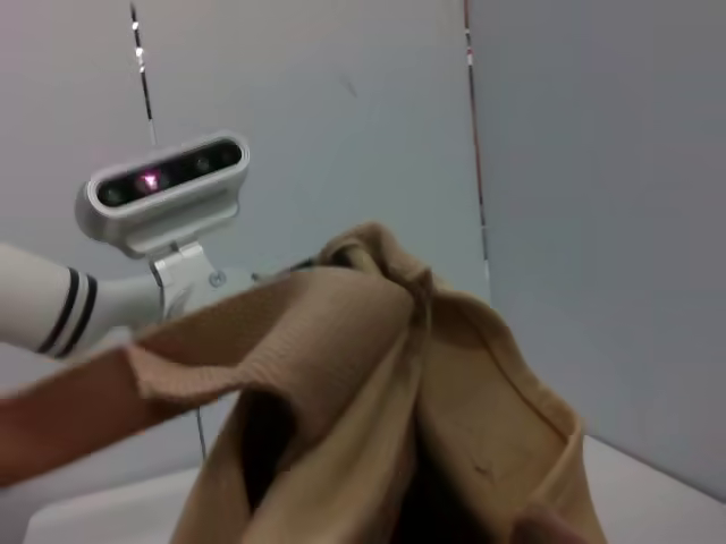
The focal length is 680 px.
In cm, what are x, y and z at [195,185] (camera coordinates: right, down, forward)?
(-9.1, -4.6, 35.8)

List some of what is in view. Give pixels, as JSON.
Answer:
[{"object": "bag", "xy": [374, 397]}]

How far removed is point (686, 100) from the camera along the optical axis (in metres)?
0.573

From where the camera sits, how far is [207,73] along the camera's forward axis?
77.2 centimetres

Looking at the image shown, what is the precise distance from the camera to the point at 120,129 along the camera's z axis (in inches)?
29.53

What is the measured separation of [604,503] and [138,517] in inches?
18.03

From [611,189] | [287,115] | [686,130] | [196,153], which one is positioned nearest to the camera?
[196,153]

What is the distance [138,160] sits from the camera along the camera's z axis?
0.351 m

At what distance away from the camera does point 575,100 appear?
0.708 meters

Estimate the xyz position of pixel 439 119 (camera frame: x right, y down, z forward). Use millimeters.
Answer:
(87, -195, 874)

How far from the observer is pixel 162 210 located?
356 mm

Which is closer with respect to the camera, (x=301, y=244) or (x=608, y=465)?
(x=608, y=465)

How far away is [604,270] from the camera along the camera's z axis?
71.3 centimetres

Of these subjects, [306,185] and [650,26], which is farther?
[306,185]

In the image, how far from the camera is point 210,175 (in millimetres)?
362

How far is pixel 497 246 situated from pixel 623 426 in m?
0.282

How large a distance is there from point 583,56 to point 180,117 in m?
0.432

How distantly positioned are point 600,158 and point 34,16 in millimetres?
591
